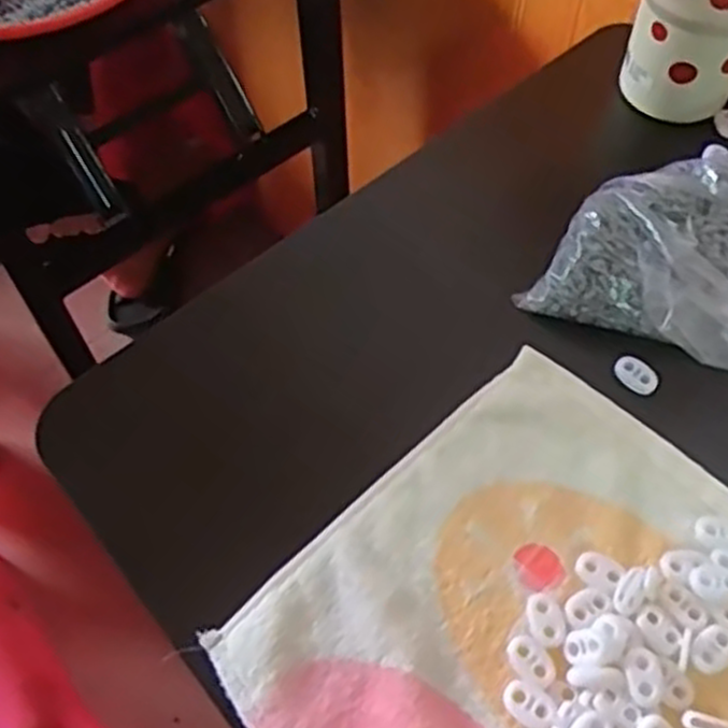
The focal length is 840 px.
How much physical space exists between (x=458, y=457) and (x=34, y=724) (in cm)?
56.1

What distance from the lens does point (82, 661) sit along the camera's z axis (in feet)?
3.737

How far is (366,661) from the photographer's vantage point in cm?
37.1

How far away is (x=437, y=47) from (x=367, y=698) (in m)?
0.753

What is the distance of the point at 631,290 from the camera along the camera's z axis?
43.9 centimetres

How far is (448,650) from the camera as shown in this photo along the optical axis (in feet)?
1.225

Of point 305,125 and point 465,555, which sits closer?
point 465,555

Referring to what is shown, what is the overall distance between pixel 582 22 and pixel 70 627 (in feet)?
3.222

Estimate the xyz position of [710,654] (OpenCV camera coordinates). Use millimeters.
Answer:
(145, 121, 366)

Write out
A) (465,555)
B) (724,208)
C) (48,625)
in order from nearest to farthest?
(465,555) < (724,208) < (48,625)

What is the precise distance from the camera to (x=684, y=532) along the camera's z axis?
39.7cm

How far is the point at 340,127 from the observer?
916 mm

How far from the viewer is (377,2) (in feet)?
2.684

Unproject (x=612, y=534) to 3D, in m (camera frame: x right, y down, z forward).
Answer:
(0.115, 0.078, 0.397)

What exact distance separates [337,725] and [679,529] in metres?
0.177

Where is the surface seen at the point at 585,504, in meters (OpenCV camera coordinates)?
(0.104, 0.066, 0.404)

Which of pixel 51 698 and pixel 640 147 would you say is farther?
pixel 51 698

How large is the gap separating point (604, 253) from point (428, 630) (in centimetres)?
21.2

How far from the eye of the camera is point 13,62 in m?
0.590

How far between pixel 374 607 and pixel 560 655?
82 millimetres

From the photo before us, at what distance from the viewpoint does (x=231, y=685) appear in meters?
0.370

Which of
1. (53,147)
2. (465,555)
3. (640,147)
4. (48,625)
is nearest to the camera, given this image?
(465,555)

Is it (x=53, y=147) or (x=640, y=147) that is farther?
(x=53, y=147)
